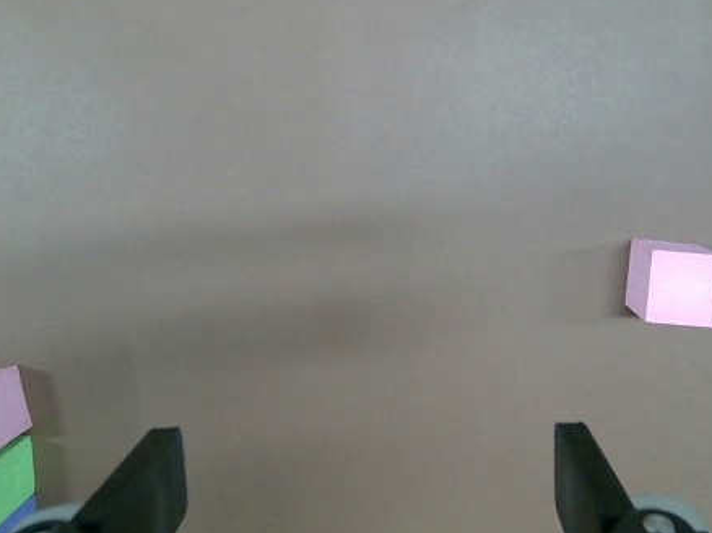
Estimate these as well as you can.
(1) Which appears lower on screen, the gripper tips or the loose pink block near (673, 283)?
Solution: the gripper tips
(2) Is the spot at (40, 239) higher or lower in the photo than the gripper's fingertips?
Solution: higher
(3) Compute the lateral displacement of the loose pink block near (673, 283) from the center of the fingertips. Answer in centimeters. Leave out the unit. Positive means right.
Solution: +23.1
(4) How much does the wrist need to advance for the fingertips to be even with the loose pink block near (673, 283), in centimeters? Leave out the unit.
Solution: 35.3
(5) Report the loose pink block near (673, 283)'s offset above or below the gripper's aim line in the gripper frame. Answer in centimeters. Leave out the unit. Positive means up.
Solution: -4.8
